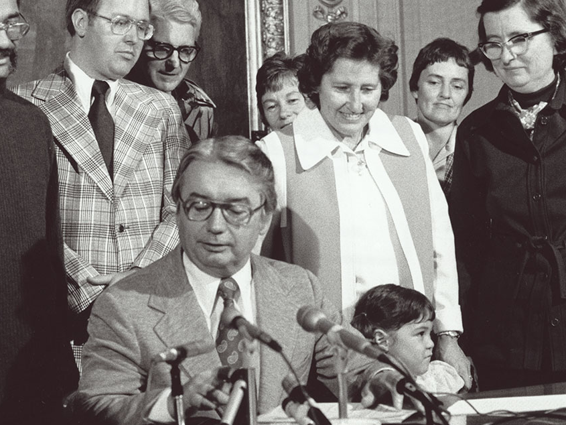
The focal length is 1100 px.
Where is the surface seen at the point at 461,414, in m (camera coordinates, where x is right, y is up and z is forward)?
(0.40, -0.45, 2.47)

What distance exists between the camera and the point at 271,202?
8.97 ft

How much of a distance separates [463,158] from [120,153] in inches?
42.9

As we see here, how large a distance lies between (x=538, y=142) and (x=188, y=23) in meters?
1.46

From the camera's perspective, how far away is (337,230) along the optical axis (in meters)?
3.24

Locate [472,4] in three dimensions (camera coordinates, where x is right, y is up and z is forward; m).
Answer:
(1.05, 1.15, 6.07)

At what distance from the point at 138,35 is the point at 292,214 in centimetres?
82

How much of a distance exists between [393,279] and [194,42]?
1389mm

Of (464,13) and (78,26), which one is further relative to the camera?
(464,13)

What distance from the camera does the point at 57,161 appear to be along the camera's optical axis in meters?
3.35

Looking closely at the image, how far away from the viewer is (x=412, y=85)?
440cm

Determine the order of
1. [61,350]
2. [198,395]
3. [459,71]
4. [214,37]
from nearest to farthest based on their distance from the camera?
[198,395] < [61,350] < [459,71] < [214,37]

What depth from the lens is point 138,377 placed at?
2.55 meters

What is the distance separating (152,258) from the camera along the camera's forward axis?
11.0ft

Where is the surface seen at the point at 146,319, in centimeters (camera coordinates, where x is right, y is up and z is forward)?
(-32, -25, 259)

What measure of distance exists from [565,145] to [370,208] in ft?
2.03

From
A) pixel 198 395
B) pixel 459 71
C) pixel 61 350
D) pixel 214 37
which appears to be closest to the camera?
pixel 198 395

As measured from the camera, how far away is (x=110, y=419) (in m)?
2.43

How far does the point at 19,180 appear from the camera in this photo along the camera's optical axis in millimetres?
3071

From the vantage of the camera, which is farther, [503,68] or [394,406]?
[503,68]

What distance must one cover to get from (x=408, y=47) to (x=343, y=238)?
2.77m

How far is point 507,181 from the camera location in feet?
11.0

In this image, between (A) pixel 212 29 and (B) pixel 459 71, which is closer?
(B) pixel 459 71
